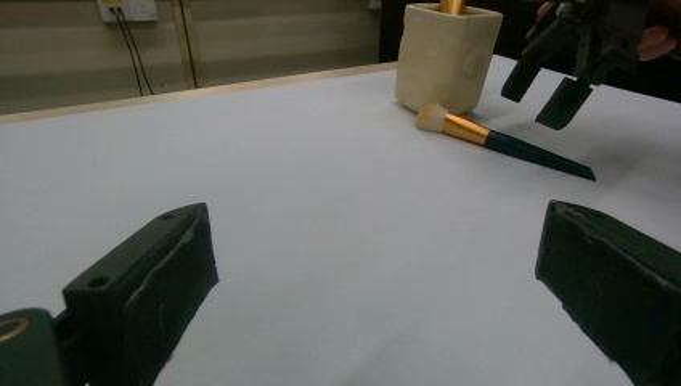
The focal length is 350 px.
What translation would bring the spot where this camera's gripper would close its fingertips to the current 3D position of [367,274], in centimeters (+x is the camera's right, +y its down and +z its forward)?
(0.6, 4.0, 9.1)

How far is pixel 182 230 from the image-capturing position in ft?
0.25

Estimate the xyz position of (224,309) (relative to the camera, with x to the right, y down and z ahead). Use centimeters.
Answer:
(-6.0, 6.0, 17.8)

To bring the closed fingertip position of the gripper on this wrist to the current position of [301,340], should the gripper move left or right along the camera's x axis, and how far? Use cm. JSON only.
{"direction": "left", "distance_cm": 2.9}

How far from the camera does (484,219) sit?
252 mm

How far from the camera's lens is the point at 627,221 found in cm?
26.0

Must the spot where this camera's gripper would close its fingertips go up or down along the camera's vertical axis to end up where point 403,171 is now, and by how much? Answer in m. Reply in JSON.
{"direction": "up", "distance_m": 0.027}

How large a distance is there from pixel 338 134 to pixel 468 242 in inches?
6.96

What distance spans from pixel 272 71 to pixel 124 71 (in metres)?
0.60

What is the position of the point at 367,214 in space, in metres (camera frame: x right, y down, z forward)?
(0.018, 0.015, 0.249)

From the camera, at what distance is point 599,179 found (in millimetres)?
308

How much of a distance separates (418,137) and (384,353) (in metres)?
0.24

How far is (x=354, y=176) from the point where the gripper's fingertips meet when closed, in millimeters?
179

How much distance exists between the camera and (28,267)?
0.19 metres

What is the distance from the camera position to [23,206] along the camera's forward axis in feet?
0.77

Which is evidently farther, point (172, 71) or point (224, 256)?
point (172, 71)

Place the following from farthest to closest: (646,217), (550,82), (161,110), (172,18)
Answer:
(172,18), (550,82), (161,110), (646,217)

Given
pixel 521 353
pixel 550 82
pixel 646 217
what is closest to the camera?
pixel 521 353

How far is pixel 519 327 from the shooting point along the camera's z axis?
0.18 meters

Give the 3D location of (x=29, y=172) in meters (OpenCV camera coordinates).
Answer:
(-0.241, -0.016, 0.268)

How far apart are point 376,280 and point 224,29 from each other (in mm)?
1503

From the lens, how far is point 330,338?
0.17 metres

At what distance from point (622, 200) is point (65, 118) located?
521 mm

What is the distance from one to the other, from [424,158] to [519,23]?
90.5cm

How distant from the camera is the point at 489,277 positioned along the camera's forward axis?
0.21 meters

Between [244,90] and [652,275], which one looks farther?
[244,90]
